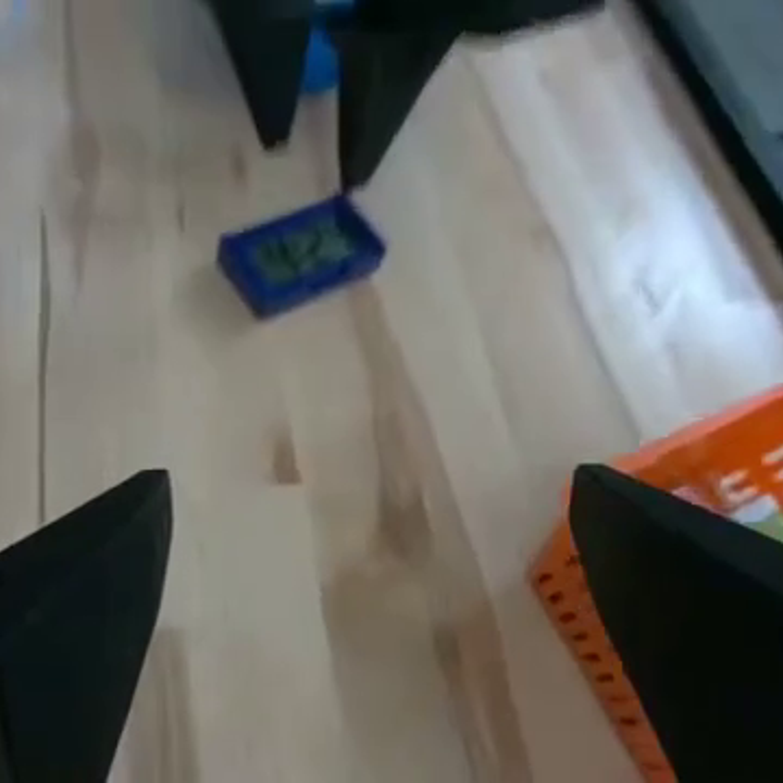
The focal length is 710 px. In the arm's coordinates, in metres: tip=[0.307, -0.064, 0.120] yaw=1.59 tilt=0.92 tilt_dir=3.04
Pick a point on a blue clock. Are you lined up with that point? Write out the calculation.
Blue clock: at (299, 257)
Going straight down, the gripper lands at: (290, 671)
Offset right in the picture ≈ -0.004 m
Offset up in the picture ≈ 0.155 m
Picture right, in the arm's axes = (cos(yaw), sin(yaw)) = (cos(1.59), sin(1.59)) = (-0.019, 1.000)
Picture up, in the arm's axes = (-sin(yaw), cos(yaw)) = (-1.000, -0.019)
Move = offset right * picture right + offset up * picture up = -0.004 * (-0.019, 1.000) + 0.155 * (-1.000, -0.019) = (-0.155, -0.007) m
Target = tip + move = (0.307, -0.064) + (-0.155, -0.007) = (0.152, -0.071) m
Length of the move = sqrt((-0.155)^2 + (-0.007)^2) = 0.155 m
Lined up (within 0.02 m)? 0.155 >= 0.02, so no
